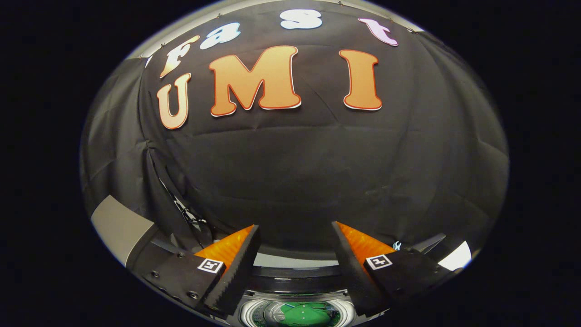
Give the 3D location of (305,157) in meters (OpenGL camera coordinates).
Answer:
(0.044, 0.053, -0.570)

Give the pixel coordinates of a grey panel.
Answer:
[120,230]

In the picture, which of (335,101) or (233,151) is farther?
(233,151)

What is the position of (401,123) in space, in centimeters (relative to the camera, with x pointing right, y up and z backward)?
(44.4, 22.0, -46.8)

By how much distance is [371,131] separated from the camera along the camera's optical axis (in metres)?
0.50

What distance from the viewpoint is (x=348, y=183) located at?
1.975 ft

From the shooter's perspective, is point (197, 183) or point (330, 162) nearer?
point (330, 162)

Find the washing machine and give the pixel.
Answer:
(295, 273)

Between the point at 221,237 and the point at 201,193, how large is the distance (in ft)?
1.97

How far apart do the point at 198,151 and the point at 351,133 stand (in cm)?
69.2

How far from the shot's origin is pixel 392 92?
0.42 meters

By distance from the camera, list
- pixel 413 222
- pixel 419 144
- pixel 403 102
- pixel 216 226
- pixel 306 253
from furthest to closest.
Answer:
pixel 216 226, pixel 306 253, pixel 413 222, pixel 419 144, pixel 403 102

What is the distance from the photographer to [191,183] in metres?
0.77

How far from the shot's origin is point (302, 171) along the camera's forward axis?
0.60 metres

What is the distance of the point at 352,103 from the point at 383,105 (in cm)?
13.6

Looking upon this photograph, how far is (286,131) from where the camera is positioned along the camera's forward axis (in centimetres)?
53.3

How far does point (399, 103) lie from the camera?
435 millimetres

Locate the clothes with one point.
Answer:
[306, 314]

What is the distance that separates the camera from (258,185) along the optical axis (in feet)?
2.14

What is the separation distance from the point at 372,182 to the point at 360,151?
7.09 inches
